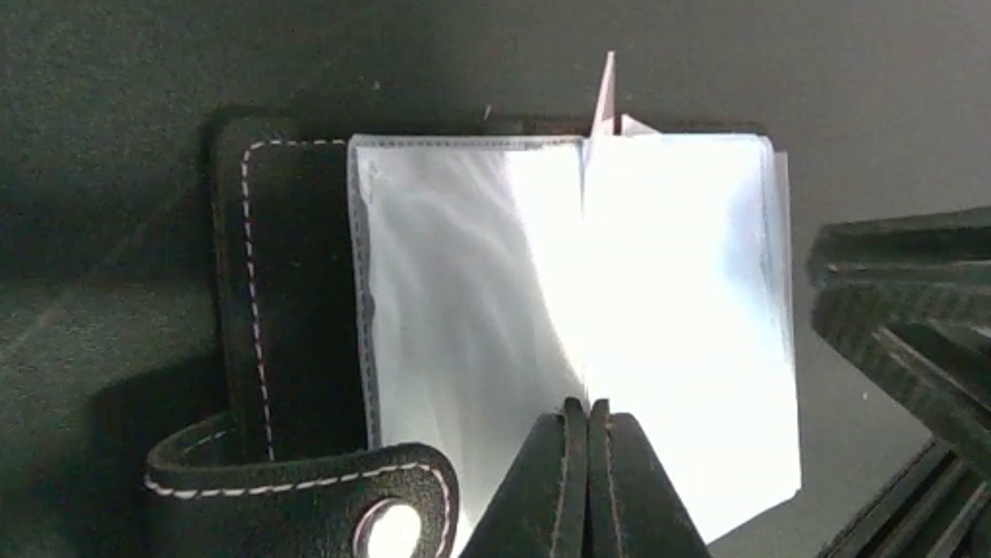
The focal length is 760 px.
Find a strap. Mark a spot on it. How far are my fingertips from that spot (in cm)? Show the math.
Where the fingertips would meet: pixel (588, 450), depth: about 9.6 cm
Strap: pixel (264, 551), depth: about 9.0 cm
Forward = object depth - fingertip depth = 9.0 - 9.6 = -0.6 cm
Right of the fingertips: about -3.9 cm
Down from the fingertips: about 1.0 cm
Straight-line distance = sqrt(forward^2 + right^2 + down^2) = sqrt((-0.6)^2 + (-3.9)^2 + 1.0^2) = 4.1 cm
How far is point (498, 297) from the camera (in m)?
0.14
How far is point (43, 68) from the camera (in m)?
0.09
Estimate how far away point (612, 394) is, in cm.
15.5
